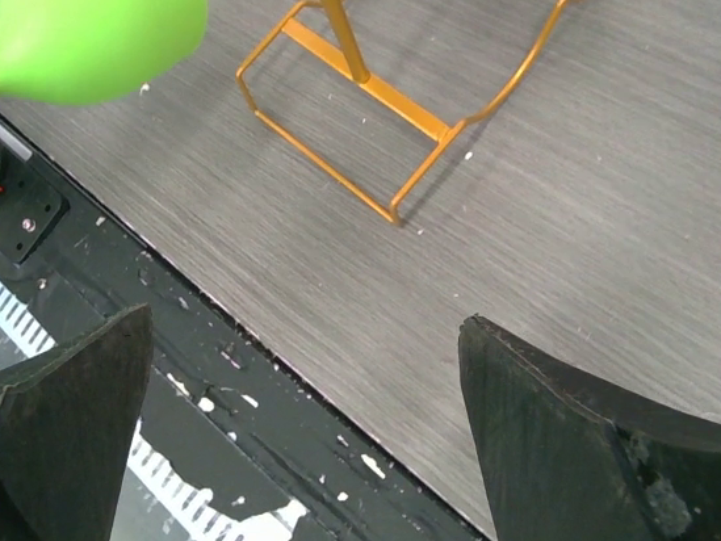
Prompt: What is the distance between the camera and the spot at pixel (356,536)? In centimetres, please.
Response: approximately 36.3 centimetres

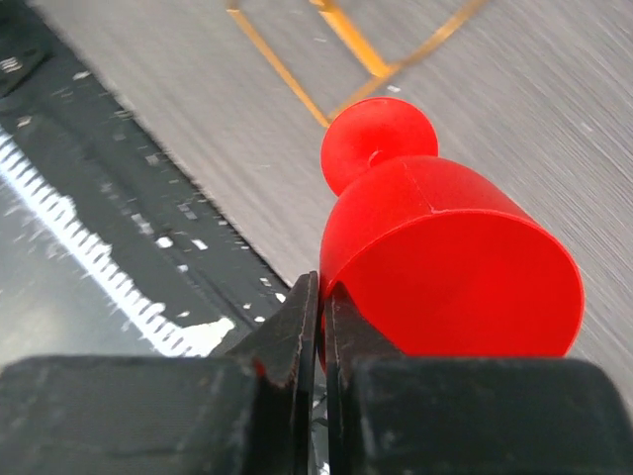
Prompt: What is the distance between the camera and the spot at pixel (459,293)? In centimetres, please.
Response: approximately 16.0 centimetres

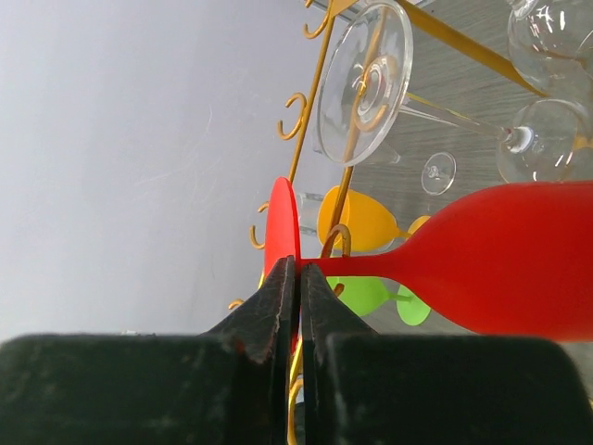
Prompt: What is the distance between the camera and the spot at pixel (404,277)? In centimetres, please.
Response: approximately 17.1 centimetres

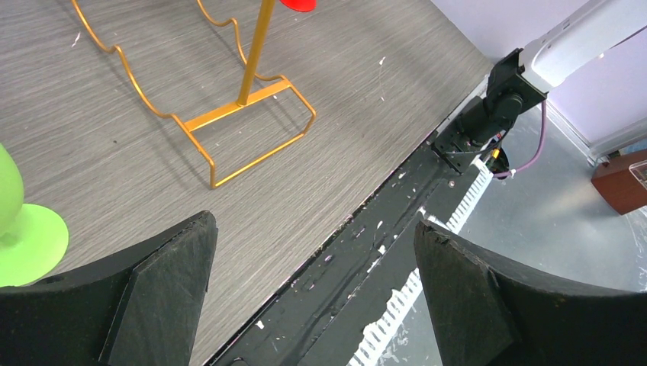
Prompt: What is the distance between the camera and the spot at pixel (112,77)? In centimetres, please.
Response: approximately 38.3 centimetres

